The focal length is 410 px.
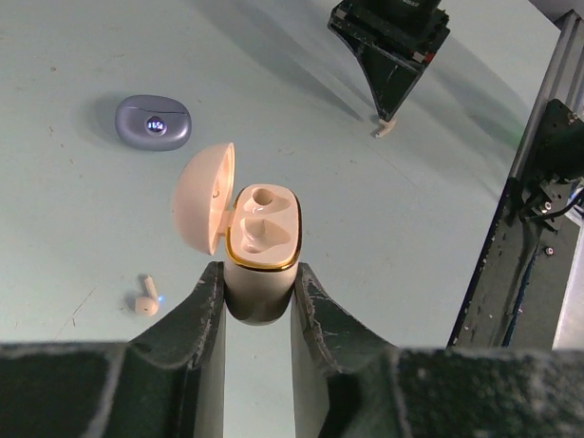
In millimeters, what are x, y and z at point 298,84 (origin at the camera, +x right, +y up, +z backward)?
(6, 144, -438)

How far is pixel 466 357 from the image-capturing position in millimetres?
34

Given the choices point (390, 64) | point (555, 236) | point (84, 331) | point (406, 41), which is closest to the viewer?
point (84, 331)

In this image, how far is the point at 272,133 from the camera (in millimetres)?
408

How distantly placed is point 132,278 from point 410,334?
26.9 cm

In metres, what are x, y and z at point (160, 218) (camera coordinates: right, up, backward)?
(-0.112, 0.001, -0.342)

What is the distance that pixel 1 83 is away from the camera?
1.043 ft

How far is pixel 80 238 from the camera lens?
312 millimetres

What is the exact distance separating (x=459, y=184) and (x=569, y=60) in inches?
13.84

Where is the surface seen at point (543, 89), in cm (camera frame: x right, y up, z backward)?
(36.4, 18.7, -60.9)

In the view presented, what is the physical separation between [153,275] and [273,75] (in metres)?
0.24

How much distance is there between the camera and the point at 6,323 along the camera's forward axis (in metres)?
0.28

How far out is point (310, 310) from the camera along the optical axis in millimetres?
97

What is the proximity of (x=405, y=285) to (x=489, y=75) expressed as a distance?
1.108 ft

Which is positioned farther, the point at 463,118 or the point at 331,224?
the point at 463,118

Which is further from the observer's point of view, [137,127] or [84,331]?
[137,127]

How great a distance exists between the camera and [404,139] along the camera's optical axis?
476 millimetres

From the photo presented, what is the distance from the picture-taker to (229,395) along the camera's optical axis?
0.157 feet

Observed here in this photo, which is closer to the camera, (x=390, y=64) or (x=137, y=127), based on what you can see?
(x=137, y=127)

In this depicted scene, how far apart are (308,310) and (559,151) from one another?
554 mm

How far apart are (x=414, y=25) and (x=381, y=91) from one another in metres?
0.07

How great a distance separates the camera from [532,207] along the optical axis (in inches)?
20.24

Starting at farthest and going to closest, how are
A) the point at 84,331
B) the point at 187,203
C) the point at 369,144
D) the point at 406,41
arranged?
1. the point at 369,144
2. the point at 406,41
3. the point at 84,331
4. the point at 187,203
